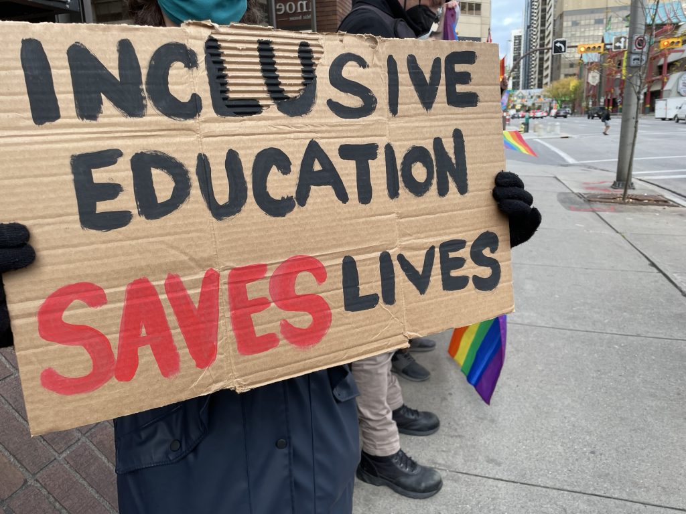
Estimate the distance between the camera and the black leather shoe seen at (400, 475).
About 234 centimetres.
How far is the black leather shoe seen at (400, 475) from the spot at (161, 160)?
About 144 centimetres.
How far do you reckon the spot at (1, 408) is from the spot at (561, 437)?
About 179 centimetres.
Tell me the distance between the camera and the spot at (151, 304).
About 129 centimetres.
